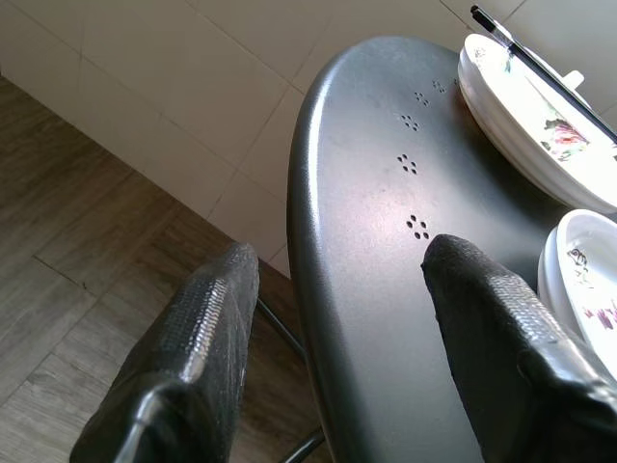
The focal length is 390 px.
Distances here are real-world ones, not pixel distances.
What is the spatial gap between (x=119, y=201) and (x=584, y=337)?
970mm

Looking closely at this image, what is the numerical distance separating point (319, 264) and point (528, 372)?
0.106 m

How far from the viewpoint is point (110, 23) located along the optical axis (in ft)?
2.578

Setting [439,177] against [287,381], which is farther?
[287,381]

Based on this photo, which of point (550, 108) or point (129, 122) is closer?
point (550, 108)

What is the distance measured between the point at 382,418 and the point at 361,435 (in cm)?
1.1

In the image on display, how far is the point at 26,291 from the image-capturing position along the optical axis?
75.3 cm

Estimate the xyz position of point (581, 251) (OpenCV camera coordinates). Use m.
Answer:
(0.203, 0.018, 0.283)

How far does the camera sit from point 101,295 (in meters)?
0.811

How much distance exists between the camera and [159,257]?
2.995ft

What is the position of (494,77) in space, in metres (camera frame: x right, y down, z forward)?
(0.161, -0.128, 0.330)

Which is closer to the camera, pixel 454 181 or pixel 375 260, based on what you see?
pixel 375 260

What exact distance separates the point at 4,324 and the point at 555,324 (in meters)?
0.893

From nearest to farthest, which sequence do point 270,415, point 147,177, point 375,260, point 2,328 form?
1. point 375,260
2. point 2,328
3. point 270,415
4. point 147,177

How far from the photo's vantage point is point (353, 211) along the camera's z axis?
0.188 metres

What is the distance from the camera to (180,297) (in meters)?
0.070

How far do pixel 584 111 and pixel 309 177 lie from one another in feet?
0.959

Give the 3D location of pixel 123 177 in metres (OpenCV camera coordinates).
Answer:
(-0.464, -0.124, 0.980)

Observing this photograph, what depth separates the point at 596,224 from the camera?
0.899ft

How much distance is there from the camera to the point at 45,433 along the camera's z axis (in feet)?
2.140

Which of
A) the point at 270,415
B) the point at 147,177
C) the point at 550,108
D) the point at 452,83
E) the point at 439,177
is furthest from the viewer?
the point at 147,177

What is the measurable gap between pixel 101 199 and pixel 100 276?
0.200m

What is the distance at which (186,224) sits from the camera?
3.288 feet
